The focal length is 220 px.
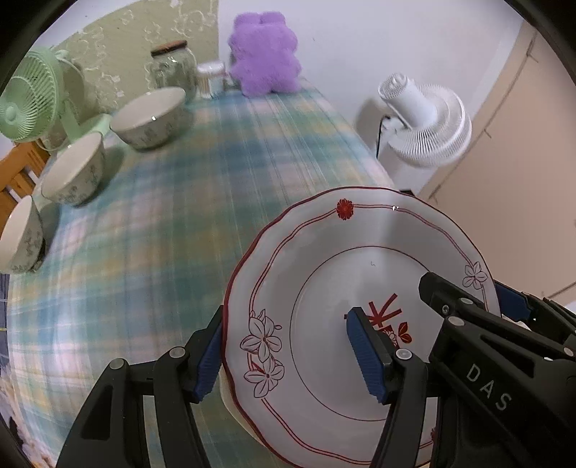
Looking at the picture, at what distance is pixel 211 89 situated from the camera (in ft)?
1.08

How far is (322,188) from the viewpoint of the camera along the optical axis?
267 mm

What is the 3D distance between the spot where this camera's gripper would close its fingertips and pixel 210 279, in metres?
0.11

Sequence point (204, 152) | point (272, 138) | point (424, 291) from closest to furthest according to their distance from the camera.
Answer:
point (424, 291)
point (204, 152)
point (272, 138)

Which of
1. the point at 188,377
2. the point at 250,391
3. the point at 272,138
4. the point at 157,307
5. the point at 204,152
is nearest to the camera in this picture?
the point at 188,377

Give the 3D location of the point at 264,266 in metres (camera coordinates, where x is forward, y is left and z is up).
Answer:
(0.114, 0.013, -0.008)

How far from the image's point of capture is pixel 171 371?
0.06m

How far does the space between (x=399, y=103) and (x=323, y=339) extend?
555 mm

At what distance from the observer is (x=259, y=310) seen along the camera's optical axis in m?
0.11

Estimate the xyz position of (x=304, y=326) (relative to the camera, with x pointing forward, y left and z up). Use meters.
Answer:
(0.120, -0.008, -0.042)

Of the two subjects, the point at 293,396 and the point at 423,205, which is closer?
the point at 293,396

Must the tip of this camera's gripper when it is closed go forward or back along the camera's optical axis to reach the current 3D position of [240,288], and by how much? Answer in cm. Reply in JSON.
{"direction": "back", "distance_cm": 2.4}

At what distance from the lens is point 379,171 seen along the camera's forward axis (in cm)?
29.8

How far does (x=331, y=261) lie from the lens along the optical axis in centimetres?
13.4

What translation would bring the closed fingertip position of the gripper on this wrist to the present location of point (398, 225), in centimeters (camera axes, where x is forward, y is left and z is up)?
(0.5, -7.3, 5.2)

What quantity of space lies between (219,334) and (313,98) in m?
0.46

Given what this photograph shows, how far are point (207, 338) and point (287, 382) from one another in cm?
4.8

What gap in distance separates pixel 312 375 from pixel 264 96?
0.46 metres

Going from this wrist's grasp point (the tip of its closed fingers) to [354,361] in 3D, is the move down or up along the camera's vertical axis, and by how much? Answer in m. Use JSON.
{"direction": "down", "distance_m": 0.031}

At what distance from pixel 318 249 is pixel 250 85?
391mm

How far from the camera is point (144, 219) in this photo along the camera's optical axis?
0.727 ft

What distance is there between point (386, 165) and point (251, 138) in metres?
0.84

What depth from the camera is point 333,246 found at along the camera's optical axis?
13.4 cm

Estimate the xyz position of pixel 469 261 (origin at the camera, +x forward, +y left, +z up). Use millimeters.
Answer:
(116, -123, -7)

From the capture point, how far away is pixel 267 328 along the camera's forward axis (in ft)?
0.35

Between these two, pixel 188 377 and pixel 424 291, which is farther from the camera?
pixel 424 291

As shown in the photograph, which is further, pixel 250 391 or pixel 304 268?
pixel 304 268
